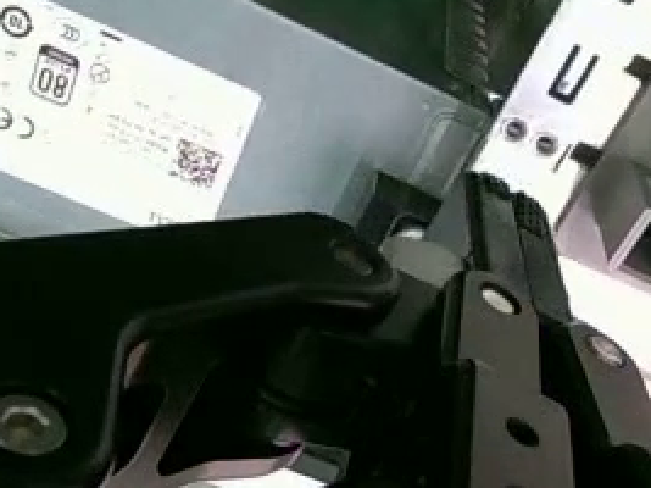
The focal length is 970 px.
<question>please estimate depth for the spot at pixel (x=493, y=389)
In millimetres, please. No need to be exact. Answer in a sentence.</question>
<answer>The depth is 97 millimetres.</answer>
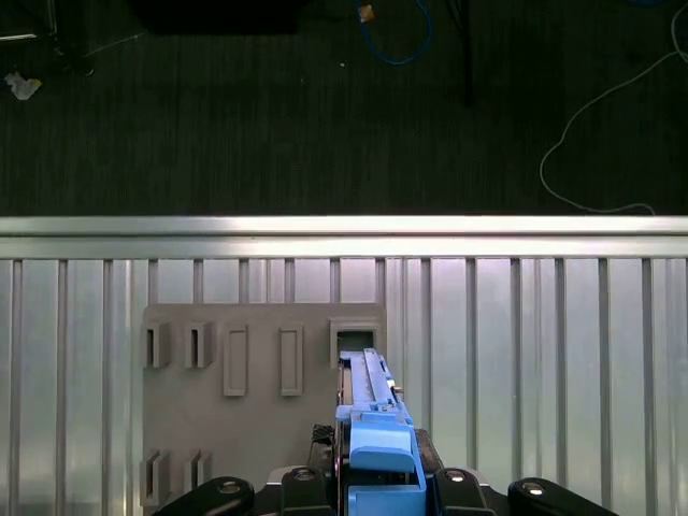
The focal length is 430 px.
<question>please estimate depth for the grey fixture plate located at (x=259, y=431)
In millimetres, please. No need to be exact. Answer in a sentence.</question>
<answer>The depth is 358 millimetres.</answer>
